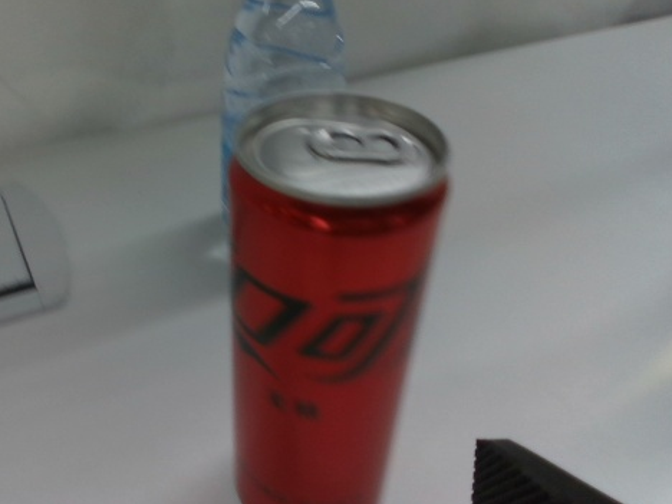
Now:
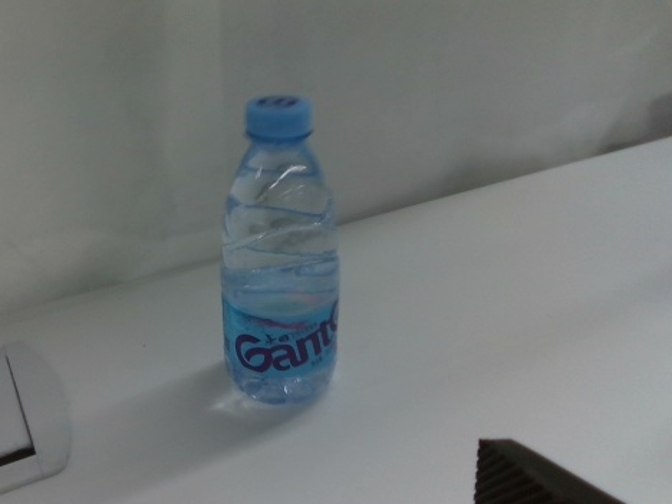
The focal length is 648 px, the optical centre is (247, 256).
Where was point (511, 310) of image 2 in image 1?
[514, 175]
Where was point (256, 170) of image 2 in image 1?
[262, 3]
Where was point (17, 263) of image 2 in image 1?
[10, 103]
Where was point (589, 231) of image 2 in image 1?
[601, 101]
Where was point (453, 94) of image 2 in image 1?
out of view
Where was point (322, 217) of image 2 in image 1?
[333, 59]
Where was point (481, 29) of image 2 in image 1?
out of view
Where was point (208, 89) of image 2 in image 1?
out of view
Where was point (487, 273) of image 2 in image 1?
[493, 137]
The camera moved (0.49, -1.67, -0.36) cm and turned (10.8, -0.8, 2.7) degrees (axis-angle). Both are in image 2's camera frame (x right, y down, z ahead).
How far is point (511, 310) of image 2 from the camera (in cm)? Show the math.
Same point in image 1: (514, 175)
Lens distortion: small
With the camera's turn undone = (514, 175) rotated by (-10.8, 0.8, -2.7) degrees = (521, 285)
Shift in y = 285 − 310 = -25 px
Pixels from centre = 285 − 256 = 29 px
Depth = (focal length × move down − pixels from centre × move ahead) / shift = (648 × (-1.67) − 29 × (-0.36)) / (-25) = (-1082.16 − (-10.44)) / (-25) = -1071.72 / (-25) = 42.9 cm
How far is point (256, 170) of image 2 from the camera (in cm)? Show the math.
Same point in image 1: (262, 3)
Lens distortion: small
With the camera's turn undone = (262, 3) rotated by (-10.8, 0.8, -2.7) degrees = (262, 135)
Shift in y = 135 − 170 = -35 px
Pixels from centre = 135 − 256 = -121 px
Depth = (focal length × move down − pixels from centre × move ahead) / shift = (648 × (-1.67) − (-121) × (-0.36)) / (-35) = (-1082.16 − 43.56) / (-35) = -1125.72 / (-35) = 32.2 cm
